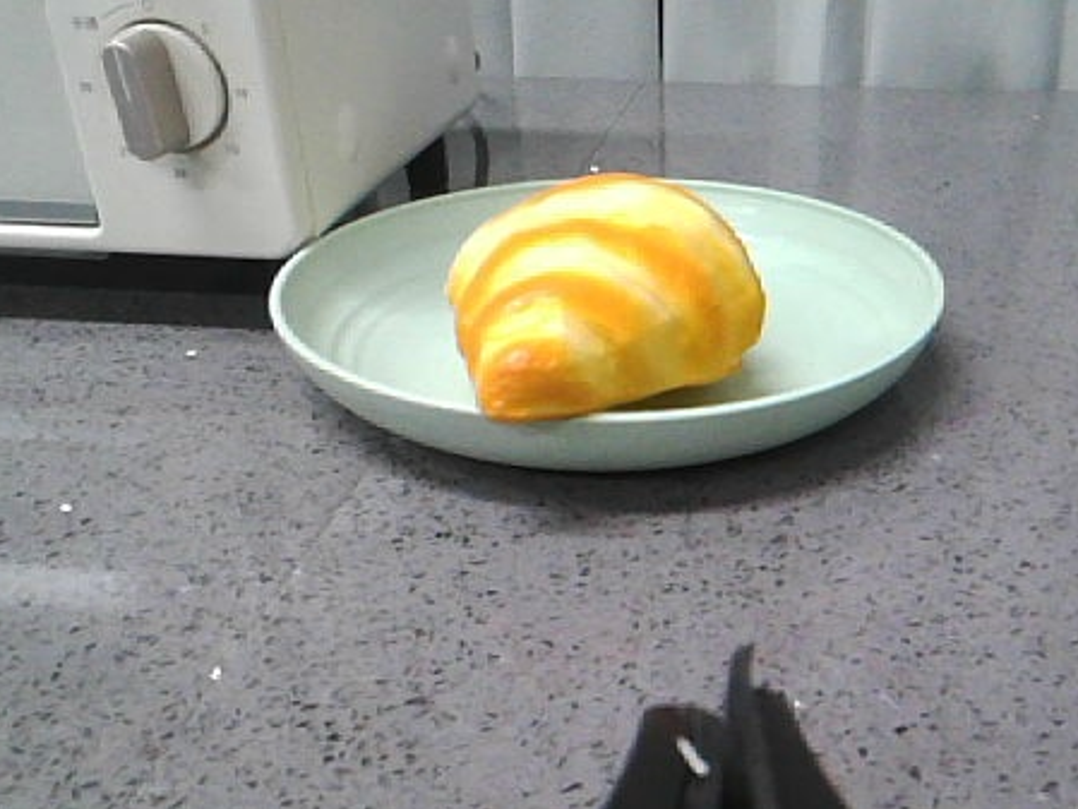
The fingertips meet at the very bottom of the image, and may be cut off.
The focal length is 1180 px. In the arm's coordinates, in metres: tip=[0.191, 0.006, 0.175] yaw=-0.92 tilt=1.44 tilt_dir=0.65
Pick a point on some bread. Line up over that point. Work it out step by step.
Bread: pixel (603, 291)
Going straight down, the gripper lands: below the picture
Error right in the picture ~ -0.025 m
Error up in the picture ~ 0.171 m
Picture right, in the arm's axes = (cos(yaw), sin(yaw)) = (cos(-0.92), sin(-0.92)) = (0.606, -0.796)
Picture up, in the arm's axes = (-sin(yaw), cos(yaw)) = (0.796, 0.606)
Move = error right * picture right + error up * picture up = -0.025 * (0.606, -0.796) + 0.171 * (0.796, 0.606) = (0.121, 0.124) m
Goal = tip + move = (0.191, 0.006) + (0.121, 0.124) = (0.312, 0.130) m
Length of the move = sqrt(0.121**2 + 0.124**2) = 0.173 m
Already lined up (within 0.02 m)? 0.173 >= 0.02, so no
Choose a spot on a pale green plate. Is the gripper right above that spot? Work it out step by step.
Pale green plate: pixel (851, 282)
Going straight down, the gripper lands: below the picture
Error right in the picture ~ 0.046 m
Error up in the picture ~ 0.285 m
Picture right, in the arm's axes = (cos(yaw), sin(yaw)) = (cos(-0.92), sin(-0.92)) = (0.606, -0.796)
Picture up, in the arm's axes = (-sin(yaw), cos(yaw)) = (0.796, 0.606)
Move = error right * picture right + error up * picture up = 0.046 * (0.606, -0.796) + 0.285 * (0.796, 0.606) = (0.255, 0.136) m
Goal = tip + move = (0.191, 0.006) + (0.255, 0.136) = (0.446, 0.142) m
Length of the move = sqrt(0.255**2 + 0.136**2) = 0.289 m
Lined up (within 0.02 m)? 0.289 >= 0.02, so no
